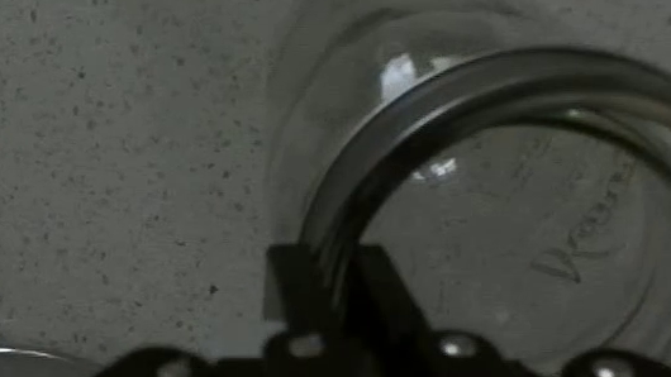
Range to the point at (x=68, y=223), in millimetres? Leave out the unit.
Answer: 368
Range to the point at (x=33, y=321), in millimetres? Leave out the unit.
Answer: 386
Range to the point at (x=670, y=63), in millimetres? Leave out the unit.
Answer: 360
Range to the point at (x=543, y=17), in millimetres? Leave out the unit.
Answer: 346
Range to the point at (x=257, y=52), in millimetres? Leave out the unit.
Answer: 345
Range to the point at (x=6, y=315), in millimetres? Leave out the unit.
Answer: 384
